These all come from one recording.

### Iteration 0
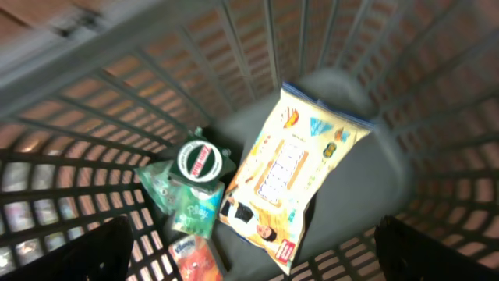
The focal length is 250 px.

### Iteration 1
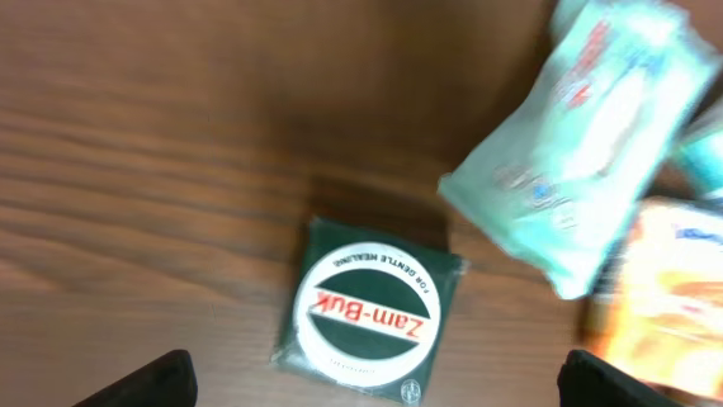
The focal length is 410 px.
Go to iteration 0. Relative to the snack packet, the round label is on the left in the image.
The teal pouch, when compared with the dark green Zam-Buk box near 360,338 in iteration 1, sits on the right.
